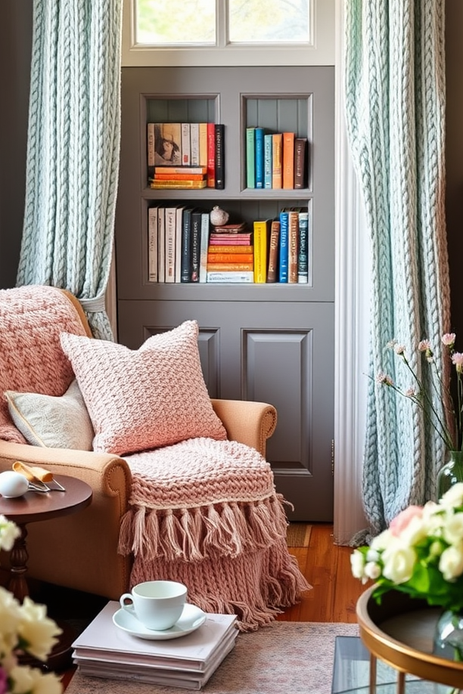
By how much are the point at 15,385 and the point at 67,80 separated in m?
1.11

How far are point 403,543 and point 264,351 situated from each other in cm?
255

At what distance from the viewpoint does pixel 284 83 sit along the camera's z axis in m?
4.49

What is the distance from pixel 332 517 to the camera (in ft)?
15.3

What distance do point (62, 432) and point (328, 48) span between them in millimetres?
1687

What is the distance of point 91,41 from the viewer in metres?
4.23

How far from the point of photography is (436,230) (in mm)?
4167

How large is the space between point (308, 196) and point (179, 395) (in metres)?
0.99

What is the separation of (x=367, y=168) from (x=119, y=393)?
1104mm

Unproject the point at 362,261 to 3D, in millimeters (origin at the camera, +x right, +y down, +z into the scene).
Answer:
(438, -288, 4347)

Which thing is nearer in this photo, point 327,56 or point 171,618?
point 171,618

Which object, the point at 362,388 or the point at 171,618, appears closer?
the point at 171,618

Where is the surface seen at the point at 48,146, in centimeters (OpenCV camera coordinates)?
(-61, -67, 429)

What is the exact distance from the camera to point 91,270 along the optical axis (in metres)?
4.32

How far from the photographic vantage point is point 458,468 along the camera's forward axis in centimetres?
393

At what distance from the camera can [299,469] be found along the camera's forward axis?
15.2 feet

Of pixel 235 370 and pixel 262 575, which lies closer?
pixel 262 575

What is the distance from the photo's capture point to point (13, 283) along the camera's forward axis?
15.0 ft

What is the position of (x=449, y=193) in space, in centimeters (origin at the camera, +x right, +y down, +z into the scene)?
(74, -52, 439)

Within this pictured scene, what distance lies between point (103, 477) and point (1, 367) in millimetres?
552

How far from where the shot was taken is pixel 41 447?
359cm
